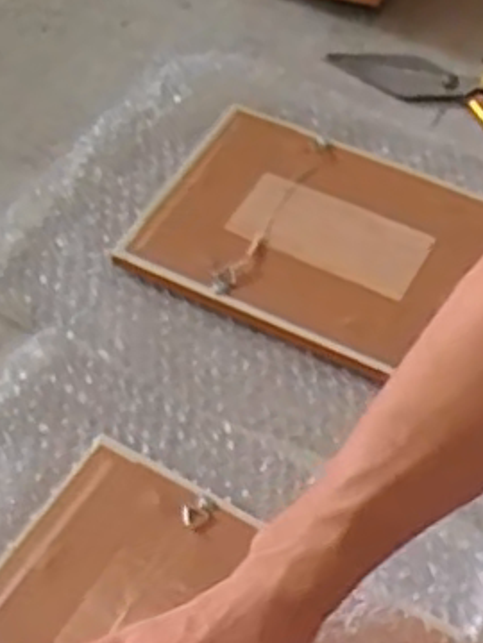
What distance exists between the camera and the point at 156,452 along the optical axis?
582mm

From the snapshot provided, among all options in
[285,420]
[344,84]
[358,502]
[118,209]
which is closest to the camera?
[358,502]

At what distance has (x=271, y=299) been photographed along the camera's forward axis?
0.641 meters

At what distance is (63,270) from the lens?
671 mm

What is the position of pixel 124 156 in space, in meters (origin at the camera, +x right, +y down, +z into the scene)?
(-0.084, -0.117, 0.736)

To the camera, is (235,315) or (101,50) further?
(101,50)

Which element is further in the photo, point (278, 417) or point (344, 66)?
point (344, 66)

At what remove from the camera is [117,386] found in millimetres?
612

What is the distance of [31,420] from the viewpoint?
1.960ft

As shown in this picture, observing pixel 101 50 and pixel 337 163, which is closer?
pixel 337 163

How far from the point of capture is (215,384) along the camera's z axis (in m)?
0.618

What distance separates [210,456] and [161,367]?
0.231 feet

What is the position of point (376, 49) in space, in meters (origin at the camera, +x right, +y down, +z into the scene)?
(0.108, -0.217, 0.834)

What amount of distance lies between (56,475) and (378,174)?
316 millimetres

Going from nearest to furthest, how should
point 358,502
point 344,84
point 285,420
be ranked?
point 358,502 < point 285,420 < point 344,84

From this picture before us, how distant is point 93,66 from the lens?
0.803 meters

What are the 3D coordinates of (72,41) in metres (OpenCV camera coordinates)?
(-0.135, -0.221, 0.825)

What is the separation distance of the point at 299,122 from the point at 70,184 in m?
0.175

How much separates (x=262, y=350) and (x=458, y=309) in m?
0.227

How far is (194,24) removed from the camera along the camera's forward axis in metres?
0.837

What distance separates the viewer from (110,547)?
0.533 m

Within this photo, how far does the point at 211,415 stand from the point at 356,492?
188mm

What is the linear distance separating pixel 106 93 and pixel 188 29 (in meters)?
0.096
